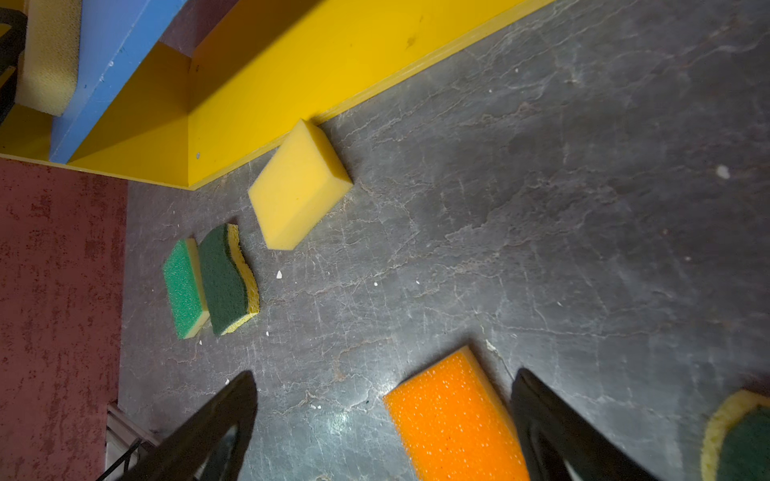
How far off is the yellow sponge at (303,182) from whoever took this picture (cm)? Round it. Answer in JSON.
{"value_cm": 24}
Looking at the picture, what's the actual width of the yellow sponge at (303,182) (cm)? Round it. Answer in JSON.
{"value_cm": 10}
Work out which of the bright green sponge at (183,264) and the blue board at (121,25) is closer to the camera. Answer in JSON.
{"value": "blue board"}
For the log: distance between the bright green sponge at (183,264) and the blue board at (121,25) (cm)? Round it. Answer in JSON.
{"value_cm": 29}
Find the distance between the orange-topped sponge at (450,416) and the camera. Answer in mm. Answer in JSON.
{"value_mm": 167}
